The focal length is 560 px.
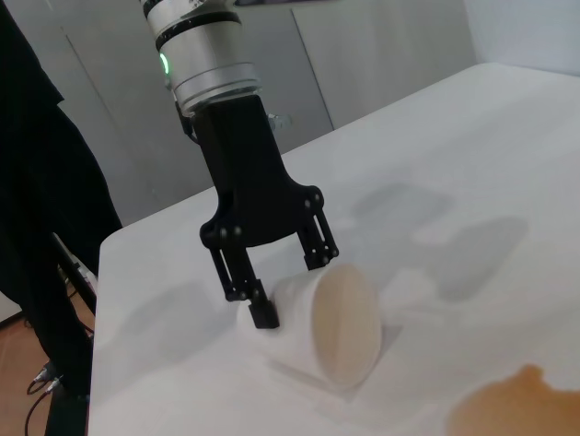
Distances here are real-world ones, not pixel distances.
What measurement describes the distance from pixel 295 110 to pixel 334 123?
0.154 m

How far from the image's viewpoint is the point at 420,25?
4.031ft

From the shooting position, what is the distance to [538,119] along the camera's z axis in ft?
2.002

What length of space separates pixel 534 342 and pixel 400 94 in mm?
1194

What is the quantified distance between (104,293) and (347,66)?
4.199 ft

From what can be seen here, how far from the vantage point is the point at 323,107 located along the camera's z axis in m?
2.075

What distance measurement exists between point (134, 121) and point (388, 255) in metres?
1.606

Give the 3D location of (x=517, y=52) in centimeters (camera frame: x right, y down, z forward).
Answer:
(30.2, -21.9, 74.1)

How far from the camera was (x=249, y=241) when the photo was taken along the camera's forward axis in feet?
1.131

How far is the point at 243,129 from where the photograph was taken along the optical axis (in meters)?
0.343

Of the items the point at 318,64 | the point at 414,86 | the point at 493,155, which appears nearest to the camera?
the point at 493,155

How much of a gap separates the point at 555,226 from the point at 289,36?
5.408ft

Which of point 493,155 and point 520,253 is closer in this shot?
point 520,253

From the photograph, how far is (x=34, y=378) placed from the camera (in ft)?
5.977

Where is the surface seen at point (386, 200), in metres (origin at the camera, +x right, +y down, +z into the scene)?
(0.099, -0.018, 0.572)

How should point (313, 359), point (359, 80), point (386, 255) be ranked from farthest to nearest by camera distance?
1. point (359, 80)
2. point (386, 255)
3. point (313, 359)

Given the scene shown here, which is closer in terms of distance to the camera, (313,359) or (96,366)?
(313,359)

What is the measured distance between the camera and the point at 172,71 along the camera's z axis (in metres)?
0.338

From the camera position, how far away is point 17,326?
220.4 centimetres

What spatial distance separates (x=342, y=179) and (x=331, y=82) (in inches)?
51.51

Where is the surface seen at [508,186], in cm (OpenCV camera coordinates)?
(20.1, -2.9, 51.3)

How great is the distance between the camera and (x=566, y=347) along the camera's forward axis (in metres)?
0.333

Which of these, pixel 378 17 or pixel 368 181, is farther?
pixel 378 17
